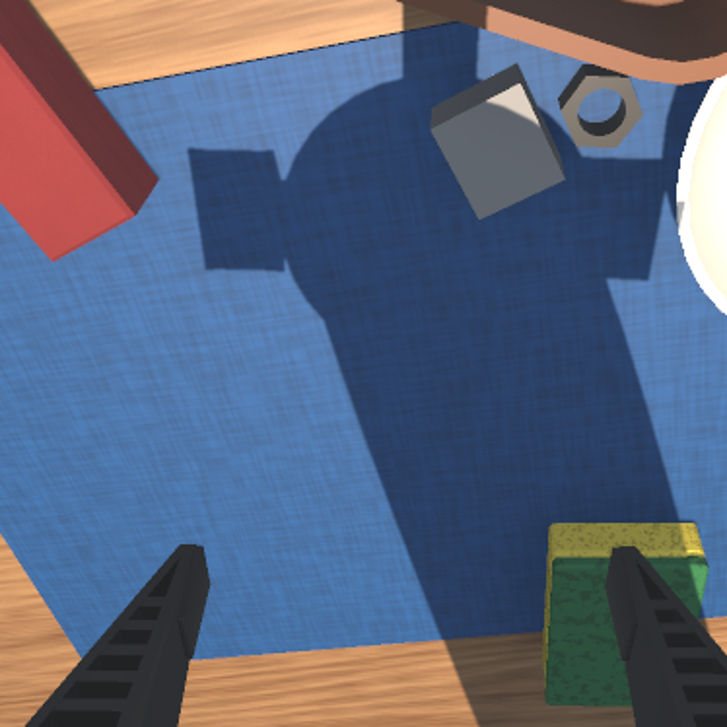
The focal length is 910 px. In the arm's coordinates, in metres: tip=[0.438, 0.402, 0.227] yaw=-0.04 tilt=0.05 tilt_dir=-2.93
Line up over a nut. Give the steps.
Nut: pixel (609, 127)
Where the gripper would land: (433, 184)
Offset right in the image ≈ 0.048 m
Offset up in the image ≈ 0.021 m
Image right, in the arm's axes = (cos(yaw), sin(yaw)) = (cos(-0.04), sin(-0.04)) = (0.999, -0.040)
Image up, in the arm's axes = (-sin(yaw), cos(yaw)) = (0.040, 0.999)
Move = offset right * image right + offset up * image up = 0.048 * (0.999, -0.040) + 0.021 * (0.040, 0.999) = (0.049, 0.019) m
Goal = tip + move = (0.438, 0.402) + (0.049, 0.019) = (0.487, 0.421) m
Length of the move = sqrt(0.049^2 + 0.019^2) = 0.053 m
Lined up already (within 0.02 m)? 0.053 >= 0.02, so no
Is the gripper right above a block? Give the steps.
Block: pixel (496, 142)
Where the gripper would land: (433, 184)
Offset right in the image ≈ 0.017 m
Offset up in the image ≈ 0.020 m
Image right, in the arm's axes = (cos(yaw), sin(yaw)) = (cos(-0.04), sin(-0.04)) = (0.999, -0.040)
Image up, in the arm's axes = (-sin(yaw), cos(yaw)) = (0.040, 0.999)
Move = offset right * image right + offset up * image up = 0.017 * (0.999, -0.040) + 0.020 * (0.040, 0.999) = (0.018, 0.019) m
Goal = tip + move = (0.438, 0.402) + (0.018, 0.019) = (0.456, 0.421) m
Length of the move = sqrt(0.018^2 + 0.019^2) = 0.026 m
Lined up (within 0.02 m)? 0.026 >= 0.02, so no
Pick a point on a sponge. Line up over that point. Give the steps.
Sponge: pixel (586, 611)
Where the gripper would land: (433, 184)
Offset right in the image ≈ 0.061 m
Offset up in the image ≈ -0.161 m
Image right, in the arm's axes = (cos(yaw), sin(yaw)) = (cos(-0.04), sin(-0.04)) = (0.999, -0.040)
Image up, in the arm's axes = (-sin(yaw), cos(yaw)) = (0.040, 0.999)
Move = offset right * image right + offset up * image up = 0.061 * (0.999, -0.040) + (-0.161) * (0.040, 0.999) = (0.054, -0.163) m
Goal = tip + move = (0.438, 0.402) + (0.054, -0.163) = (0.492, 0.239) m
Length of the move = sqrt(0.054^2 + (-0.163)^2) = 0.172 m
Lined up already (within 0.02 m)? 0.172 >= 0.02, so no
